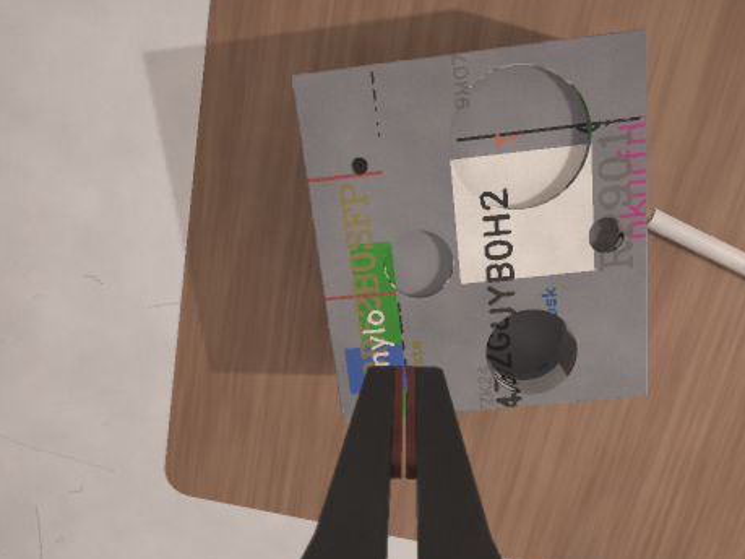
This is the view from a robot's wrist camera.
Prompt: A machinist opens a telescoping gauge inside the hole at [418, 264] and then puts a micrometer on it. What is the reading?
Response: Approx. 3 cm.

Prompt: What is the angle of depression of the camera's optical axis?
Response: Approx. 76°.

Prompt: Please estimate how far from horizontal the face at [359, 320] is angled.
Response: Approx. 0°.

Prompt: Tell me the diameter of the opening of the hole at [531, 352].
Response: Approx. 4 cm.

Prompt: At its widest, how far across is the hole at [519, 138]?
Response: Approx. 5 cm.

